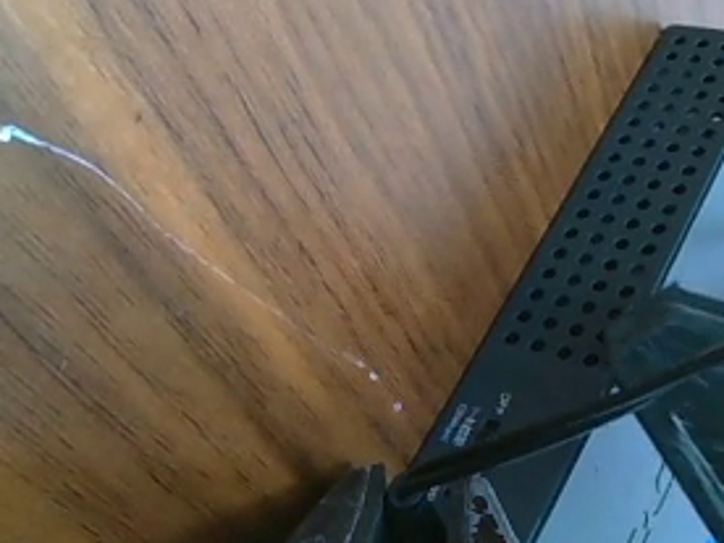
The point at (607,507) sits 0.17 m from the camera.
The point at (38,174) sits 0.10 m from the camera.
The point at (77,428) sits 0.11 m from the camera.
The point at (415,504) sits 0.14 m from the camera.
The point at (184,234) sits 0.11 m from the camera.
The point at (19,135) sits 0.09 m from the camera.
